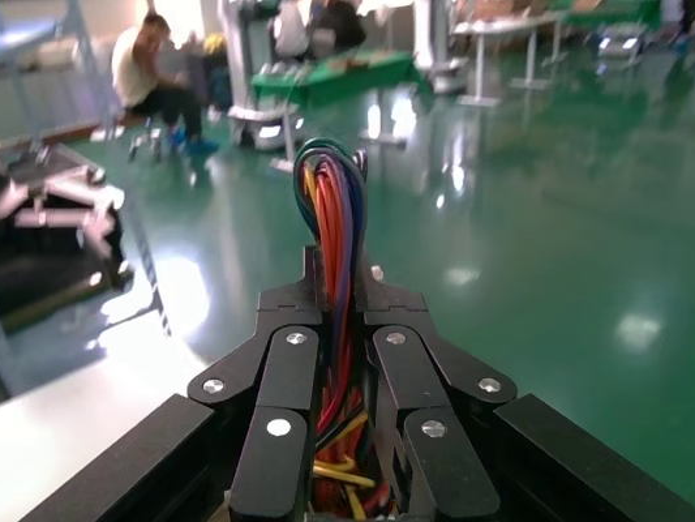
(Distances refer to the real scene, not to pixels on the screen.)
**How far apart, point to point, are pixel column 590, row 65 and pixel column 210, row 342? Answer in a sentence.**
Pixel column 590, row 65 and pixel column 210, row 342 sit about 5.03 m from each other.

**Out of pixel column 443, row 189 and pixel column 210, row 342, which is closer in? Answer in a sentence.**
For pixel column 443, row 189 versus pixel column 210, row 342, closer to the camera is pixel column 210, row 342.

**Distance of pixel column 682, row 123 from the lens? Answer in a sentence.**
The z-distance from the camera to pixel column 682, row 123 is 3.94 m.

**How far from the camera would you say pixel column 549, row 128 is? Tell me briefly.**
The depth at pixel column 549, row 128 is 4.10 m.

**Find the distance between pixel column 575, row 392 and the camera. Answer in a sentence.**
The range from the camera to pixel column 575, row 392 is 1.85 m.

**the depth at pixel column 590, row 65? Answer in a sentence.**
The distance between the lens and pixel column 590, row 65 is 5.64 m.

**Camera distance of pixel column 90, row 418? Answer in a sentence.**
The camera's distance to pixel column 90, row 418 comes out to 0.93 m.

